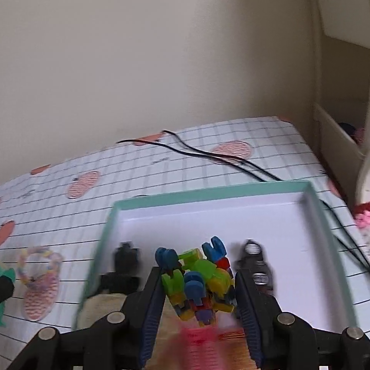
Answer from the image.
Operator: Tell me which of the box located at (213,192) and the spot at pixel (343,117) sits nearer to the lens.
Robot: Closer: the box located at (213,192)
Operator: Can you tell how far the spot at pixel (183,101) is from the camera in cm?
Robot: It's 46.8 cm away.
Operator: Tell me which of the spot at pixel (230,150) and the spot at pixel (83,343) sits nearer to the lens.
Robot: The spot at pixel (83,343) is the nearer one.
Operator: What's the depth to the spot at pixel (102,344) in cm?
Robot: About 5.9 cm.
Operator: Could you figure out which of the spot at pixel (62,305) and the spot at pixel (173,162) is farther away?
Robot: Farther: the spot at pixel (173,162)
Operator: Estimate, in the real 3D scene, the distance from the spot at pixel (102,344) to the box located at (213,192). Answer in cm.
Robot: 21.0 cm or so.
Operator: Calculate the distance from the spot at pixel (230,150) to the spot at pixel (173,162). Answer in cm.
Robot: It comes to 9.3 cm.
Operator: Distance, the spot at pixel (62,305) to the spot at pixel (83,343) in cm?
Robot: The distance is about 19.8 cm.
